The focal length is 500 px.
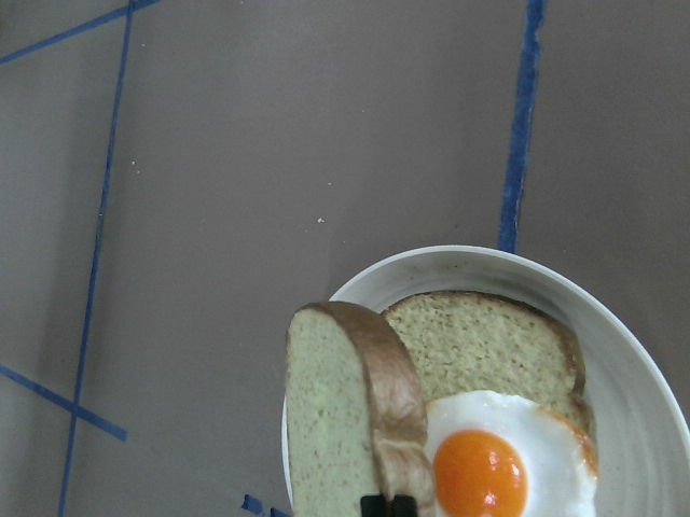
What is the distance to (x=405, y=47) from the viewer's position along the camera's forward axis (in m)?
0.300

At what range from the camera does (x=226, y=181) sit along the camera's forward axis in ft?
1.269

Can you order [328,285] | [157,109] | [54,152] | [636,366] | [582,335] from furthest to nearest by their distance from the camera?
[54,152], [157,109], [328,285], [582,335], [636,366]

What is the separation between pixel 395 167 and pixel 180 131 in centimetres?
22.3

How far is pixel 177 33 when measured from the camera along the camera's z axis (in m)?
0.445

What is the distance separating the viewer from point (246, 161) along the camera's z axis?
1.232 ft

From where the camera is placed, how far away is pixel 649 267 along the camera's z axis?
0.215 metres

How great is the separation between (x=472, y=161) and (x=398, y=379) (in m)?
0.155

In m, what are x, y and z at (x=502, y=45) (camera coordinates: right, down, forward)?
(0.083, -0.112, 0.264)

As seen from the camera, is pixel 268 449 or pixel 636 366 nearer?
pixel 636 366

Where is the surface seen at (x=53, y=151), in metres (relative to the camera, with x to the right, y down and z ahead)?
(-0.337, -0.122, 0.573)

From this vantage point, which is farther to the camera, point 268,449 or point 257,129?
point 257,129

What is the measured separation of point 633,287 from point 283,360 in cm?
21.3

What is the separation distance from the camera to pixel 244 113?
382mm

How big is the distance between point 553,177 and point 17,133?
26.47 inches

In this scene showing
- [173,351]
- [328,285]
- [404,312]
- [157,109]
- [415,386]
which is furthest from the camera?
[157,109]

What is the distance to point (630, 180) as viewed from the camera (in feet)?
0.731

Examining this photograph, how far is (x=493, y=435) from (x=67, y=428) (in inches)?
17.84

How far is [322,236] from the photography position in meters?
0.325

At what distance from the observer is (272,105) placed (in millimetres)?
364

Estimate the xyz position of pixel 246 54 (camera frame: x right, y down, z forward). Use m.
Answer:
(-0.077, -0.157, 0.386)

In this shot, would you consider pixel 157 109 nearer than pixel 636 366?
No

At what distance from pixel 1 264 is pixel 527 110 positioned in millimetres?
660
